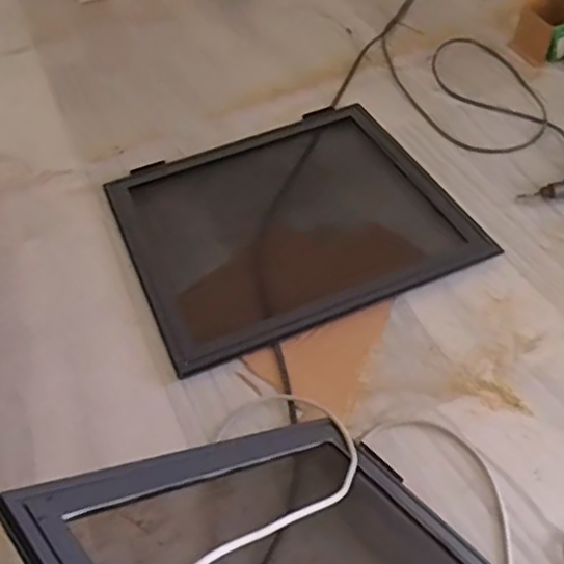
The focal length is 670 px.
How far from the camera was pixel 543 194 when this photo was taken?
1.267 metres

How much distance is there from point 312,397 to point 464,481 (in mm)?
233

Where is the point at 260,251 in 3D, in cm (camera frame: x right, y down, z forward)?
(-3.9, -5.3, 117.7)

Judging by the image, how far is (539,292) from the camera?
111.3cm

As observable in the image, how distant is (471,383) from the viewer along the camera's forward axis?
39.63 inches

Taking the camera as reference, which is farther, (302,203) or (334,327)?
(302,203)

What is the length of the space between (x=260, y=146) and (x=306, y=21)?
26.99 inches

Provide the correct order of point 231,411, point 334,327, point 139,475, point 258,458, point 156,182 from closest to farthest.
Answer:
point 139,475, point 258,458, point 231,411, point 334,327, point 156,182

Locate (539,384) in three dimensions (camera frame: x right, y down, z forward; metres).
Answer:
(0.375, 0.149, 0.995)

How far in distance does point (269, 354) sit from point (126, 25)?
1160 mm

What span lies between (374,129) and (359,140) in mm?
78

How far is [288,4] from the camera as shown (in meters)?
2.021

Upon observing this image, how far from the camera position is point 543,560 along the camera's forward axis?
825 mm

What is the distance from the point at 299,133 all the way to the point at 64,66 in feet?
2.318

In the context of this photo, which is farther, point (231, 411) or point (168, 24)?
point (168, 24)

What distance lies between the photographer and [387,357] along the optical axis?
1037 millimetres

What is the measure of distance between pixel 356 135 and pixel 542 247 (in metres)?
0.463

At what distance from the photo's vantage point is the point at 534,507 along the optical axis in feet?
2.853

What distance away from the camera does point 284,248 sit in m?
1.179

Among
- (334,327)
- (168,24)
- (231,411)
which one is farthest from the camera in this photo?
(168,24)

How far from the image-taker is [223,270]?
1.156m

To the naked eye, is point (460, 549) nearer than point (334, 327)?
Yes

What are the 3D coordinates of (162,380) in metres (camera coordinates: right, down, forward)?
(-0.182, 0.150, 1.022)
